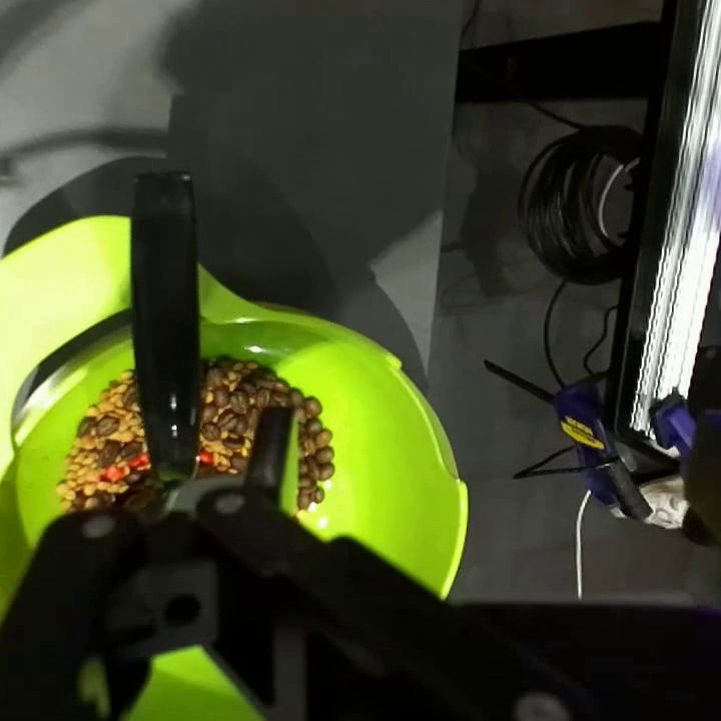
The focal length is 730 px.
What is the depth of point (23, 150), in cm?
29.0
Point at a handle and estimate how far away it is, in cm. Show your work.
Location: (162, 221)
Endpoints: (133, 328), (200, 326)
Span in the image = √((200 − 133)² + (328 − 326)²) = 67 px
Real span ≈ 2.0 cm
Distance from the camera = focal length × real span ÷ span in the image = 730 × 2.0 ÷ 67 = 21.8 cm
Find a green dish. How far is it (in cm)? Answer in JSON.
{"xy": [55, 288], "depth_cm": 23.1}
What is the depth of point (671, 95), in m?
0.508
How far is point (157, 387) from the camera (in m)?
0.241
